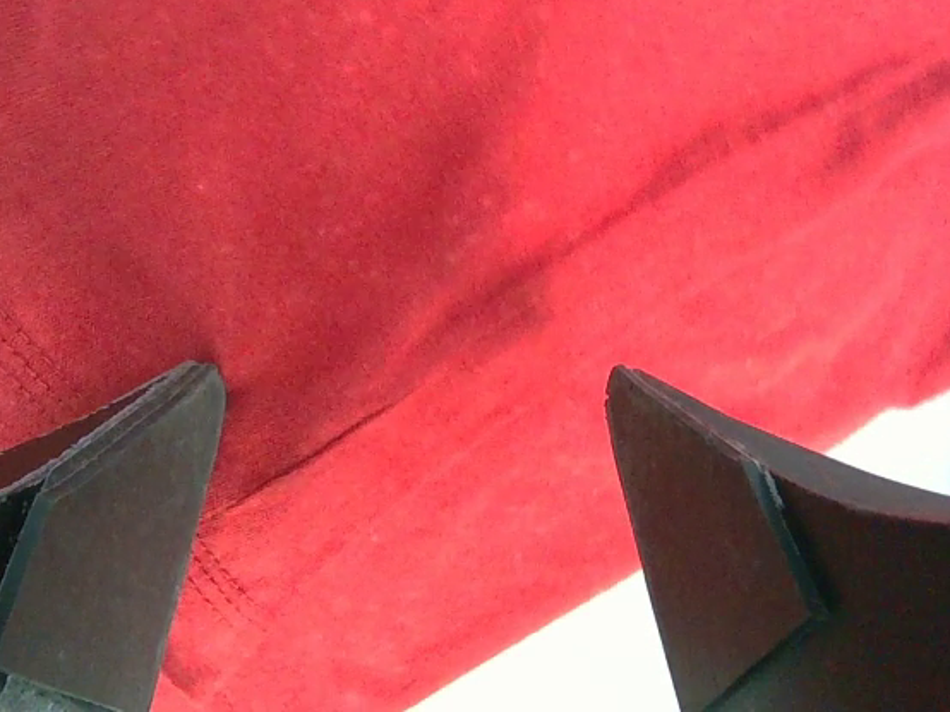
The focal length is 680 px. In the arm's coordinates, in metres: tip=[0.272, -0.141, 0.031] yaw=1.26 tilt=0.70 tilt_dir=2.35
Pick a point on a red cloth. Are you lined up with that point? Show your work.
Red cloth: pixel (419, 158)
Spot straight below the gripper: (393, 367)
Gap right in the image: about 0.007 m
Gap up in the image: about 0.048 m
Image right, in the arm's axes = (cos(yaw), sin(yaw)) = (cos(1.26), sin(1.26)) = (0.306, 0.952)
Image up, in the arm's axes = (-sin(yaw), cos(yaw)) = (-0.952, 0.306)
Move = gap right * image right + gap up * image up = 0.007 * (0.306, 0.952) + 0.048 * (-0.952, 0.306) = (-0.044, 0.021) m
Target = tip + move = (0.272, -0.141) + (-0.044, 0.021) = (0.228, -0.120) m
Length of the move = sqrt((-0.044)^2 + 0.021^2) = 0.049 m
Lined up (within 0.02 m)? 0.049 >= 0.02, so no
